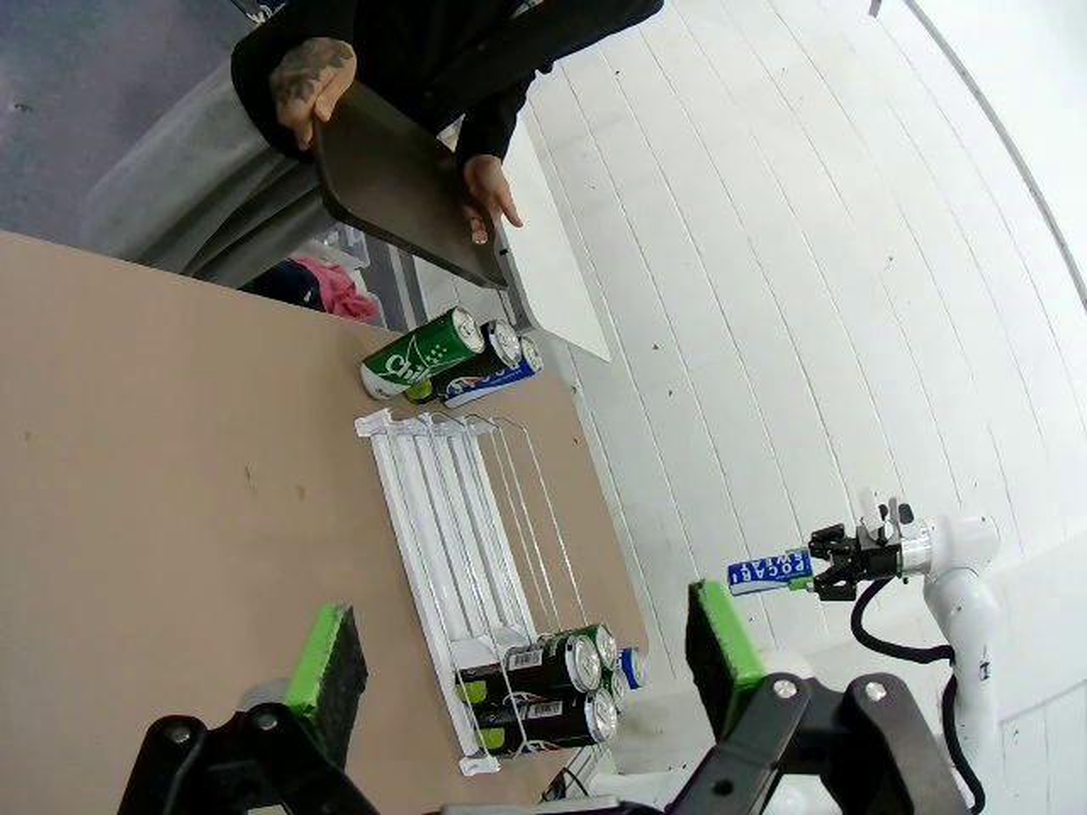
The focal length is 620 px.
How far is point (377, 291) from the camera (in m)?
2.391
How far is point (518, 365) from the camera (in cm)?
72.7
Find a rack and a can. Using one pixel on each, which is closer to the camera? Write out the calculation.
Rack: at (450, 474), depth ~ 71.4 cm
Can: at (450, 338), depth ~ 58.1 cm
Depths: 58.1 < 71.4
Answer: can
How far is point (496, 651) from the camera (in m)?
0.623
